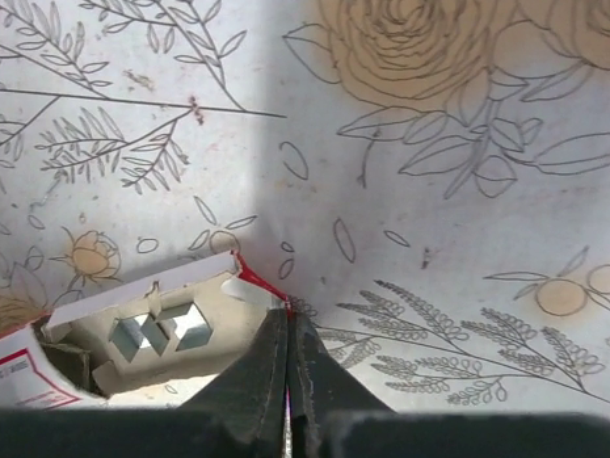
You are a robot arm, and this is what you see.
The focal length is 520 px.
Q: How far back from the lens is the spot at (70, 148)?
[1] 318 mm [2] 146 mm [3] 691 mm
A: 2
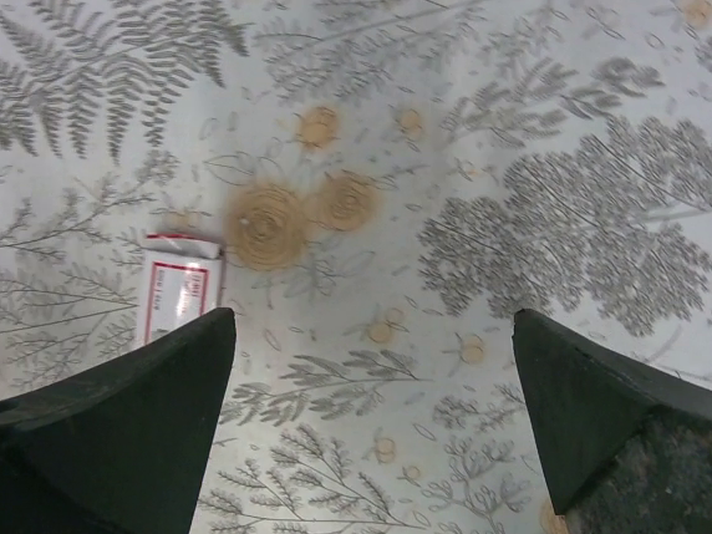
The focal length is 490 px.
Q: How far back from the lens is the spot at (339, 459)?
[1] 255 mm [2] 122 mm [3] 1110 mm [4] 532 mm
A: 1
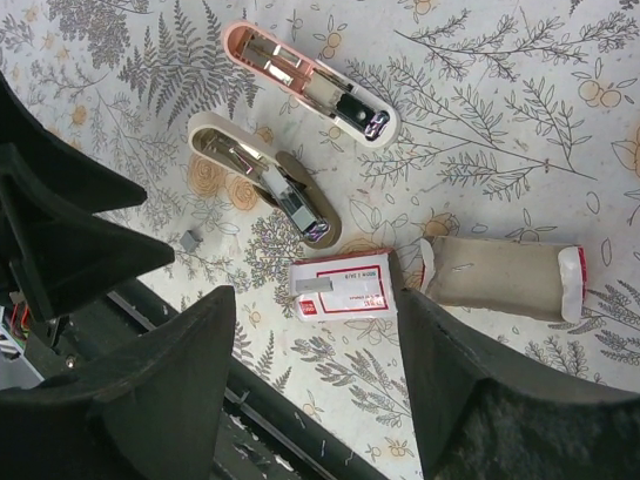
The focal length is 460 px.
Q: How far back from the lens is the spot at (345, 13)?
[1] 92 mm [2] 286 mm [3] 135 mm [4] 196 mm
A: 2
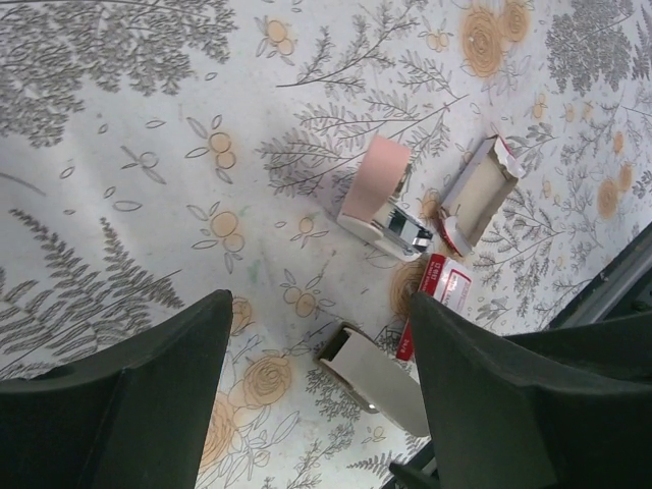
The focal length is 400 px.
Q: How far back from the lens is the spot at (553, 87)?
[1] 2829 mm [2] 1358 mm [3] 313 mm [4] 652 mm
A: 3
